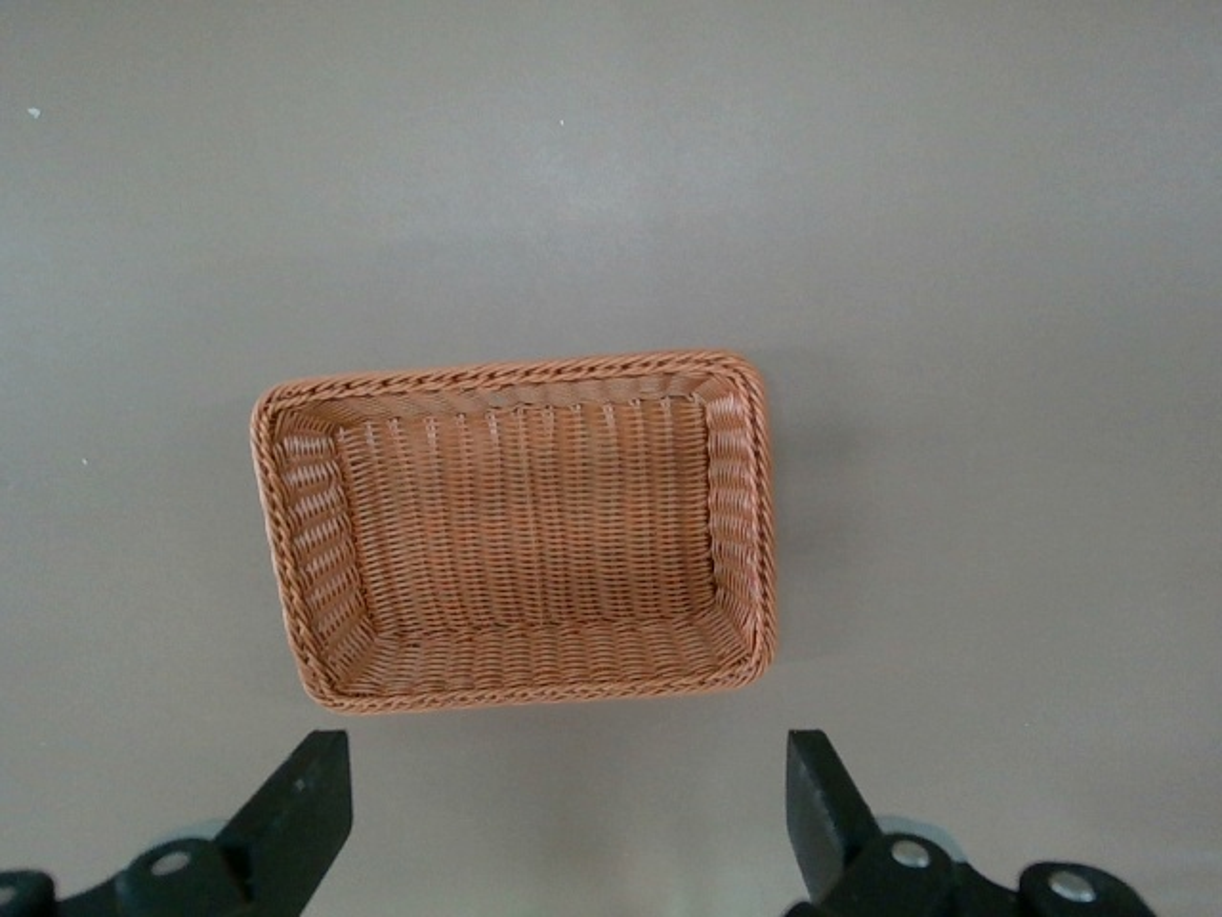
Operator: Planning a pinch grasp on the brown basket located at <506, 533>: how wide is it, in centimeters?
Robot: roughly 23.8 centimeters
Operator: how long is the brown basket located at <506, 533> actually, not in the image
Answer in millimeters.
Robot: roughly 340 millimeters
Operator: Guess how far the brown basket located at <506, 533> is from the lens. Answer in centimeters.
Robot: roughly 56.3 centimeters
